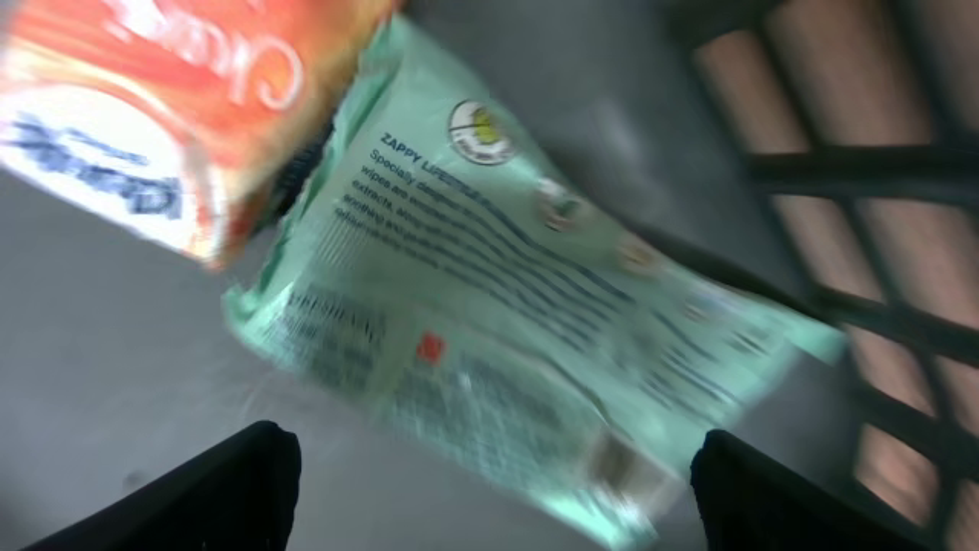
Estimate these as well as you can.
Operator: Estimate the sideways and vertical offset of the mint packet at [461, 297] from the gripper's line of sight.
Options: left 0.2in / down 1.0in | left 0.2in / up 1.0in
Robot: left 0.2in / up 1.0in
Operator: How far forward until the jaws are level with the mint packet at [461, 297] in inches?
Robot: 0.7in
